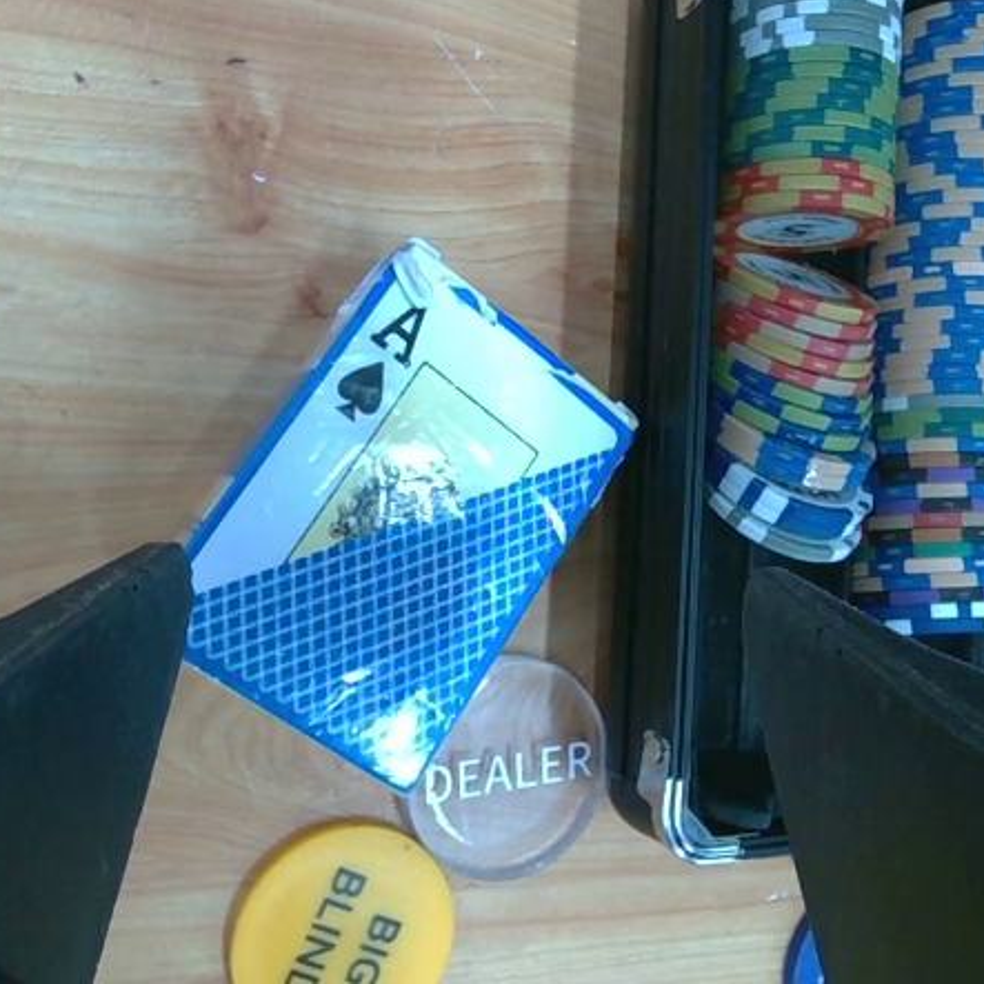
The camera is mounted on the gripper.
Are the gripper fingertips closer than 0.045 m to the yellow button? Answer yes or no.
no

